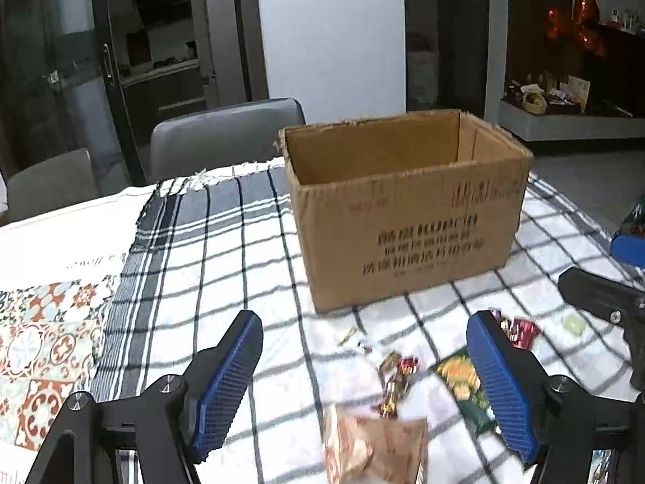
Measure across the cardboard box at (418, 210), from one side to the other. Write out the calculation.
Physical size ≈ 20.5 cm
Opposite edges: (399, 115), (433, 285)
Apparent size = √((433 - 399)² + (285 - 115)²) = 173 px
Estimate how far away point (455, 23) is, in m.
2.818
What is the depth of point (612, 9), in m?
2.022
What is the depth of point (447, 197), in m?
0.304
